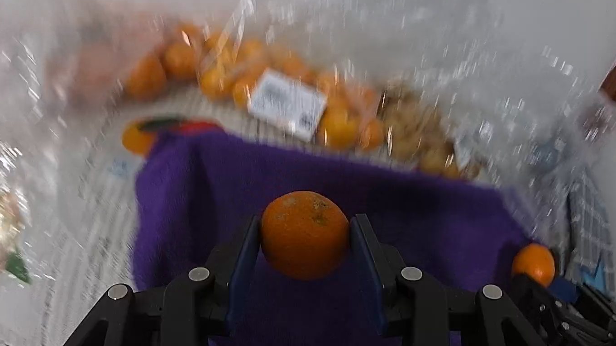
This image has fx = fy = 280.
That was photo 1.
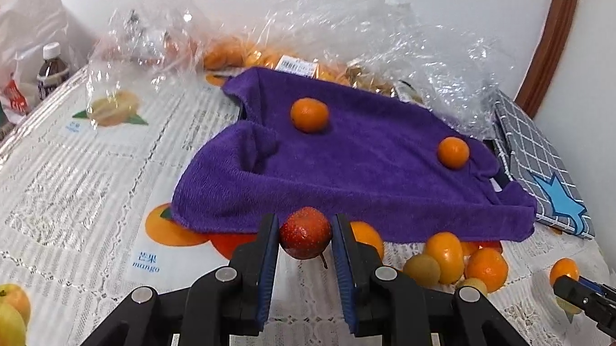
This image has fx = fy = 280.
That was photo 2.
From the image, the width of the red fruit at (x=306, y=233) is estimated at twenty-one millimetres.
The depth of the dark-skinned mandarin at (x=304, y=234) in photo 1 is one hundred seven millimetres.
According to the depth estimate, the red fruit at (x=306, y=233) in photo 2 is one hundred eight millimetres from the camera.
